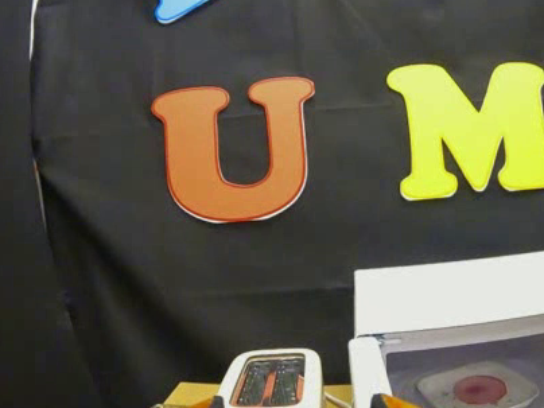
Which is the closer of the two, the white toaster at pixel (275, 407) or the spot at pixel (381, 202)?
The white toaster at pixel (275, 407)

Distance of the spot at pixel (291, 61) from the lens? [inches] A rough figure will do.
31 in

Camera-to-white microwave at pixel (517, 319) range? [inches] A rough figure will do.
15 in

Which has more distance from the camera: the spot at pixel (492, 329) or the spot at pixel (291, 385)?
The spot at pixel (291, 385)

